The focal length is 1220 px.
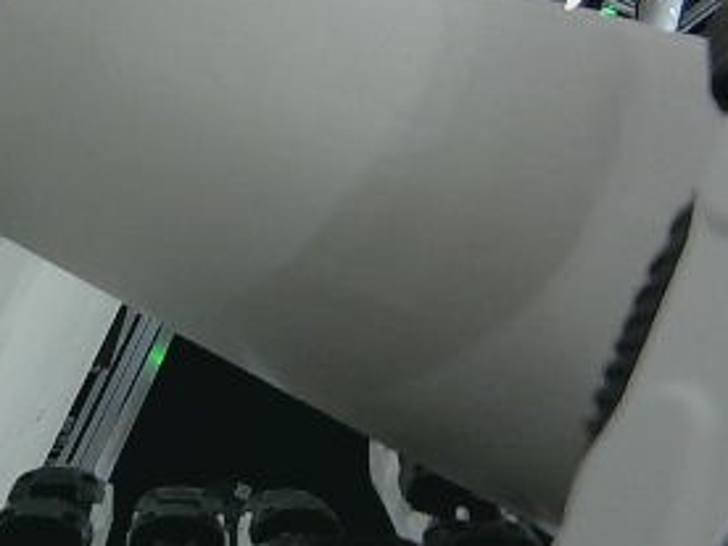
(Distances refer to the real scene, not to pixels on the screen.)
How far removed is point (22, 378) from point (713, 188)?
0.901ft

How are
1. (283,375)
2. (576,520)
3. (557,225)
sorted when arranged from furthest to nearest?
1. (283,375)
2. (557,225)
3. (576,520)

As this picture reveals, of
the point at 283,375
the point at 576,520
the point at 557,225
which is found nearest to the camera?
the point at 576,520

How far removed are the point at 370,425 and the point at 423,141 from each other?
0.038m

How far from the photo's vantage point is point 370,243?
142mm

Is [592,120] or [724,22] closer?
[724,22]

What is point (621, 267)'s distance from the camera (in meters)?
0.128

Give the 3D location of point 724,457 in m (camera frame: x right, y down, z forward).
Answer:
(0.022, 0.011, 0.079)

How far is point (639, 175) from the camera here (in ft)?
0.426

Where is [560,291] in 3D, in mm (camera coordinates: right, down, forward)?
(20, 2, 130)

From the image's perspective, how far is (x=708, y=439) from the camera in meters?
0.080

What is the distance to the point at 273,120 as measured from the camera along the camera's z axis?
14.4 centimetres

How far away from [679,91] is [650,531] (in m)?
0.066

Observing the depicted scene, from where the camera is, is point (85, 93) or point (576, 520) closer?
point (576, 520)

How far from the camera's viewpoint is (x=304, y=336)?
5.92 inches

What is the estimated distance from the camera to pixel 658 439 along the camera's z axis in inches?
3.26

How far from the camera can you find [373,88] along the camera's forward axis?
0.143 metres

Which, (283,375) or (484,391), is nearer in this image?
(484,391)

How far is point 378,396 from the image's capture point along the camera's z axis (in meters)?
0.150

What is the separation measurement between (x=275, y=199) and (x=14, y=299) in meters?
0.144

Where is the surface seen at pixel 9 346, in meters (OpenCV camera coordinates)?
(-0.086, 0.018, 0.290)
